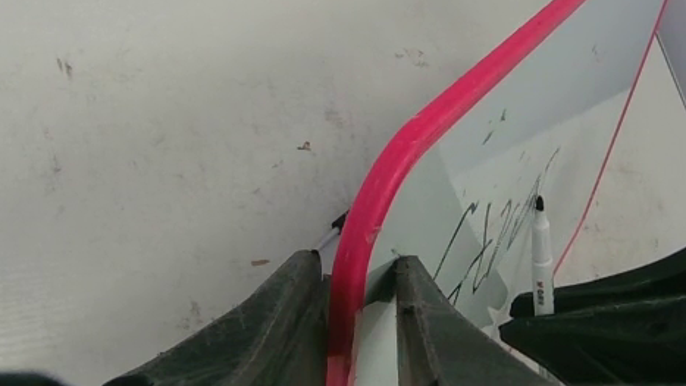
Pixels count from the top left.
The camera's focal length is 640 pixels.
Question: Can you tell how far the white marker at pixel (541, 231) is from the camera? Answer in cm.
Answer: 30.1 centimetres.

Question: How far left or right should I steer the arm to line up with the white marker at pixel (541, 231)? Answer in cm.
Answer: 8.0 centimetres to the right.

